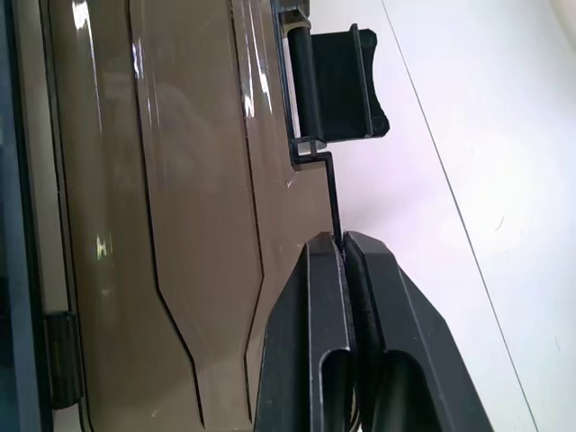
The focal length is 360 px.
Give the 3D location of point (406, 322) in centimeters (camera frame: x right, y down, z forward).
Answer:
(2.2, 1.9, 6.2)

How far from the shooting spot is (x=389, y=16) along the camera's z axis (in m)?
0.240

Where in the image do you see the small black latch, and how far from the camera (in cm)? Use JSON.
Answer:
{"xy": [337, 85], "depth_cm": 11.4}

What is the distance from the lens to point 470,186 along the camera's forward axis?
0.270 metres

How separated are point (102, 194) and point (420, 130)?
20.9 centimetres

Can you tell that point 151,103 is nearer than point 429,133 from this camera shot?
Yes

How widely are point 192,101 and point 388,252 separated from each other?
0.084 metres

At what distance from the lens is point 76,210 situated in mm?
113

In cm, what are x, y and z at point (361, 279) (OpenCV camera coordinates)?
(1.6, 1.3, 7.1)

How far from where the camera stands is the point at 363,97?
11.5cm

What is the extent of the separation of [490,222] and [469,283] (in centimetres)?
5.8

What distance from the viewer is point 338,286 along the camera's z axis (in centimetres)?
7.0

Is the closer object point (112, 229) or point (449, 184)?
point (112, 229)

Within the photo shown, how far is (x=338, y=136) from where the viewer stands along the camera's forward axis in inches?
4.49

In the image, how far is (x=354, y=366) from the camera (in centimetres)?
6.1

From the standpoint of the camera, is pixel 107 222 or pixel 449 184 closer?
pixel 107 222

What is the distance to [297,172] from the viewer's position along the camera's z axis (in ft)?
0.376

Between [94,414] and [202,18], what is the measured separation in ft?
0.440
